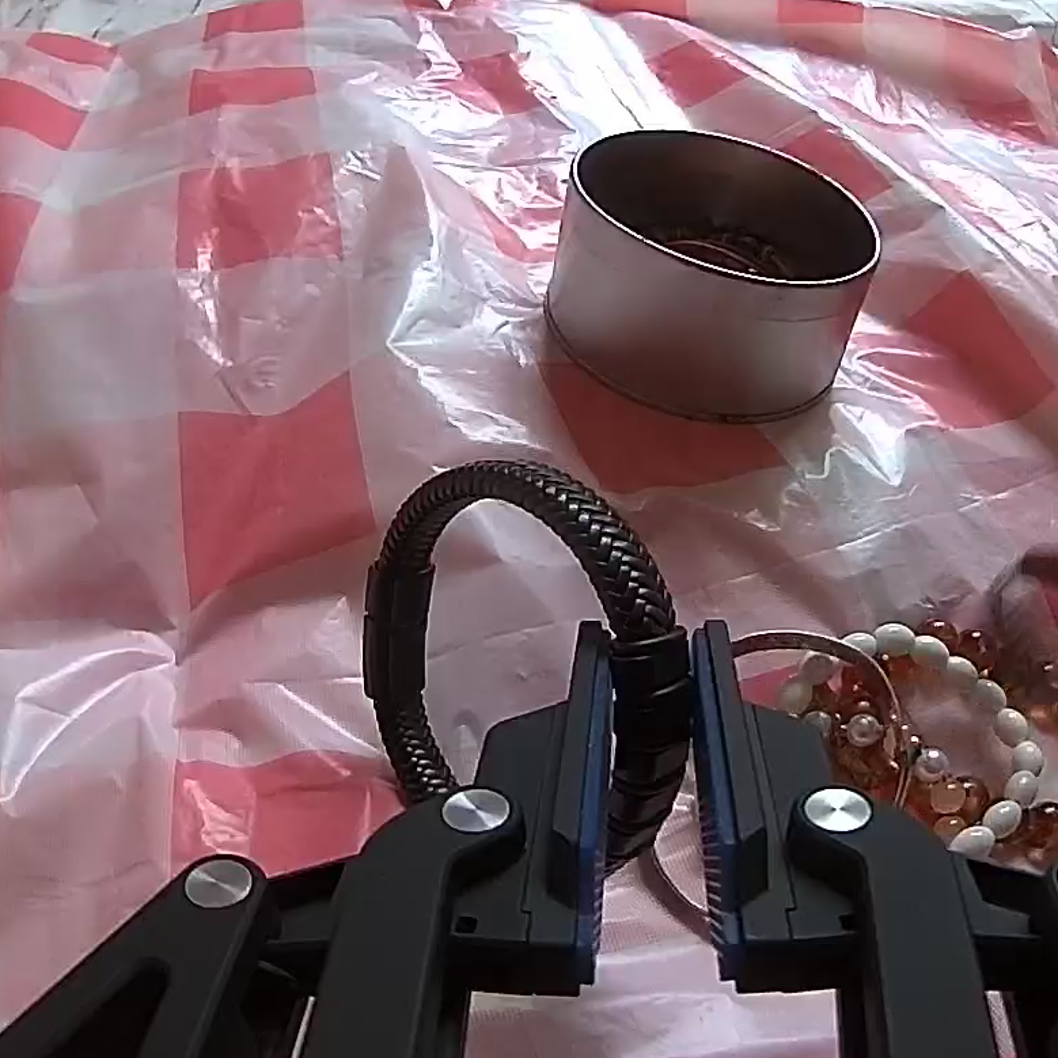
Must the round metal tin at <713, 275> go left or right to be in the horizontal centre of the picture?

left

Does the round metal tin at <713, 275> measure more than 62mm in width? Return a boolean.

true

